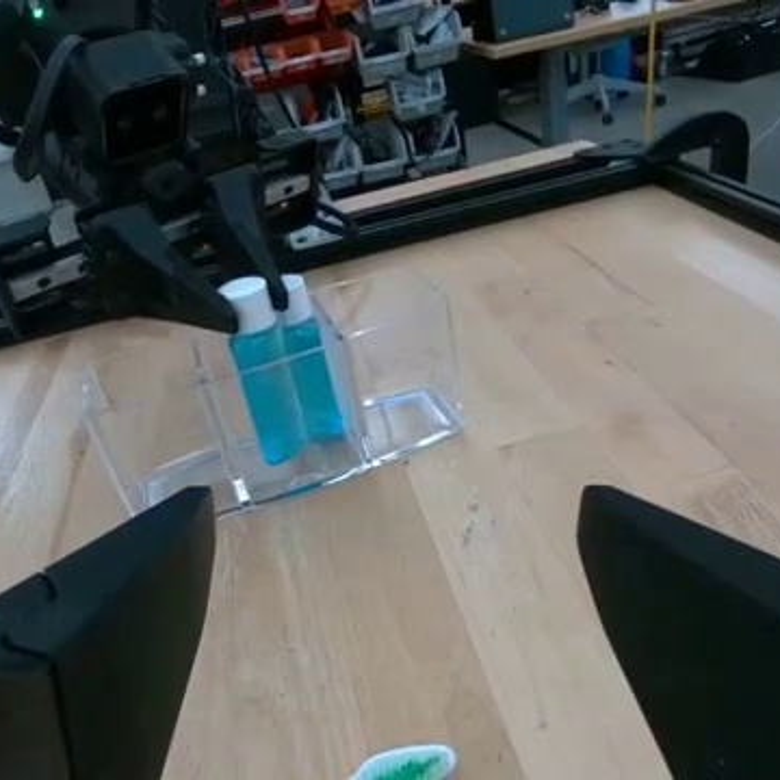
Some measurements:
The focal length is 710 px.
The gripper's remaining advance to be level with the blue white-capped tube at [280, 391] is 9 inches.
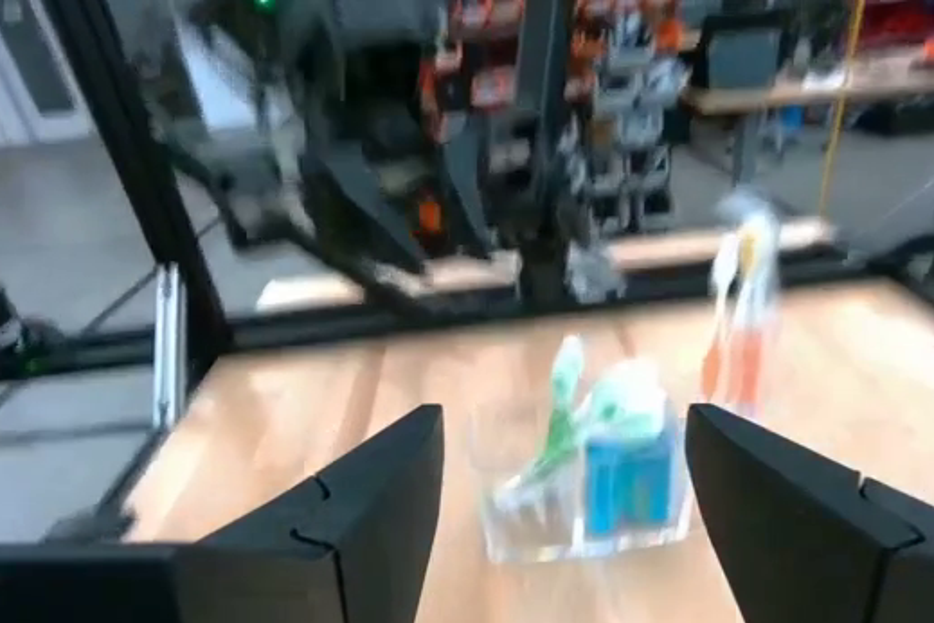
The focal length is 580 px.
The gripper's remaining advance to be level with the cup at [596, 472] is 7 inches.
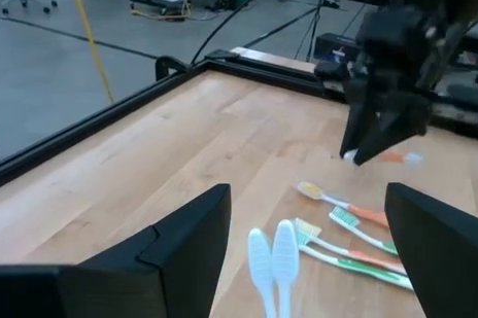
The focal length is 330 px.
The gripper's remaining advance to be level with the loose toothbrushes at [356, 254] is 7 inches.
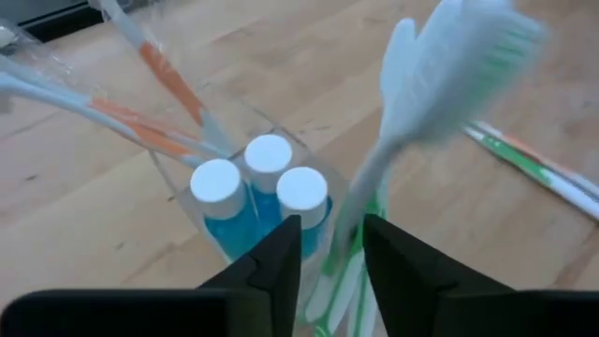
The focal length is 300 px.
The gripper's remaining advance to be level with the tubes at [267, 173] is 1 inch.
